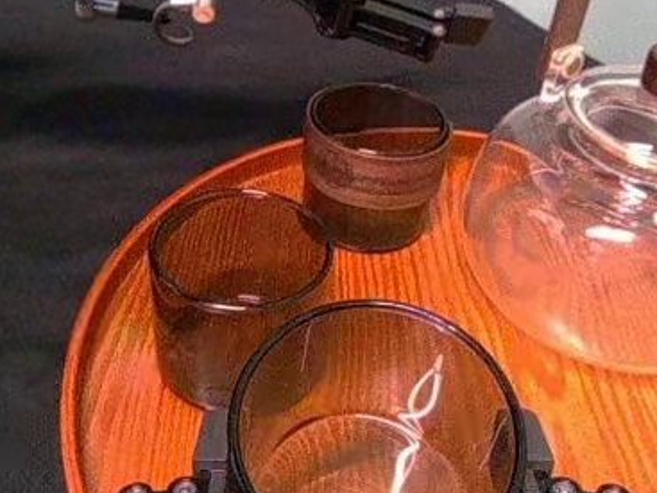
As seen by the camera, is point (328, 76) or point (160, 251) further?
point (328, 76)

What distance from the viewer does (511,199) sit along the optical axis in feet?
0.981

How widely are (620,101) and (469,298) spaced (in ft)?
0.360

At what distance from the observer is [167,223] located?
266mm

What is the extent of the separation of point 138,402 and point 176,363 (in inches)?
1.00

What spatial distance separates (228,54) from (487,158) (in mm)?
270

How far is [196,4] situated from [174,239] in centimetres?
10.1

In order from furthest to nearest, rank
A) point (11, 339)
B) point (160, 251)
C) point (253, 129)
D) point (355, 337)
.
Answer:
point (253, 129), point (11, 339), point (160, 251), point (355, 337)

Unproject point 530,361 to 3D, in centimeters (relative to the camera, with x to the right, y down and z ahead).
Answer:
(8.7, 4.9, 30.4)

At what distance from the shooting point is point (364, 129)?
374 millimetres

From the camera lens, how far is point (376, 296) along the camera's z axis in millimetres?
328

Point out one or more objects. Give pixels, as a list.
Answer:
- glass (375, 443)

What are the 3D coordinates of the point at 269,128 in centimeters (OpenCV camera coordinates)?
(-3.7, -7.5, 44.4)

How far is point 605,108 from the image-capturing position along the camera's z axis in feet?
0.938

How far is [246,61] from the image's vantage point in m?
0.511

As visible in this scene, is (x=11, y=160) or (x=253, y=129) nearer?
(x=11, y=160)

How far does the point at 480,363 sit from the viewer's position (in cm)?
18.2

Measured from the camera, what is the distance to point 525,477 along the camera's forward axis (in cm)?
16.2
